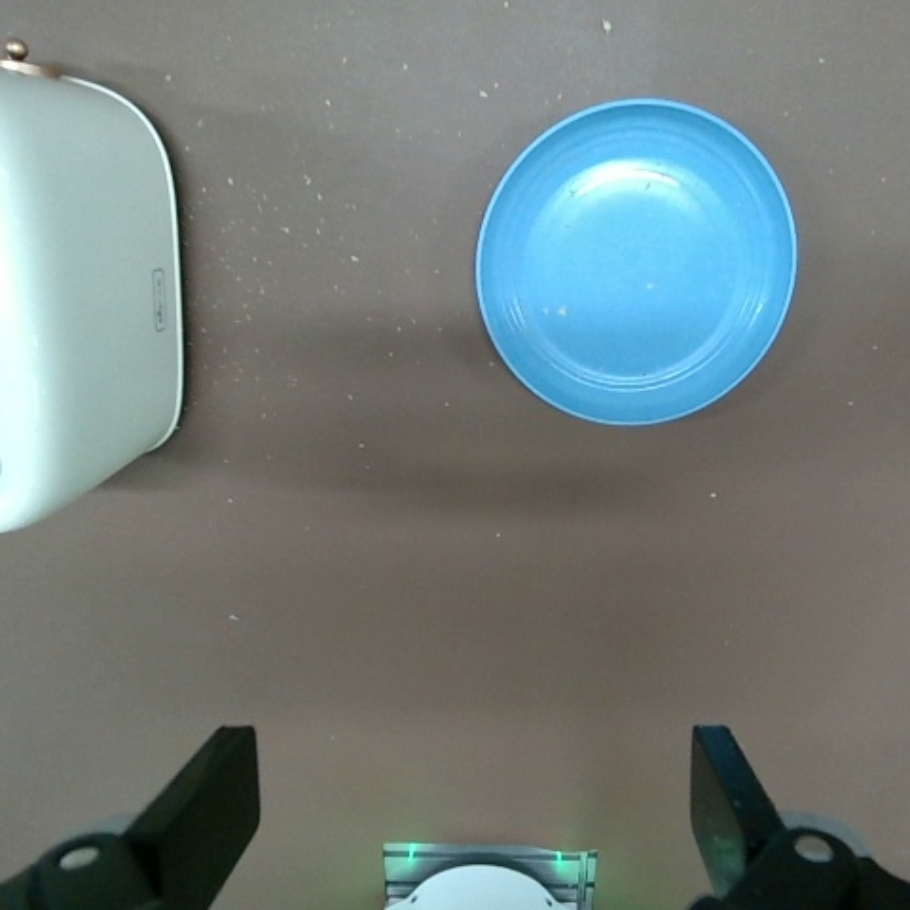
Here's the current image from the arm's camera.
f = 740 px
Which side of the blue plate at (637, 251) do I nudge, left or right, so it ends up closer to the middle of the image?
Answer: right
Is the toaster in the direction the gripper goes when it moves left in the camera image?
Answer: yes
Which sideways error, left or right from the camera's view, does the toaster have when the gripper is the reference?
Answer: left
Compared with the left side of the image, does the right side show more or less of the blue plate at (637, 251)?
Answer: more
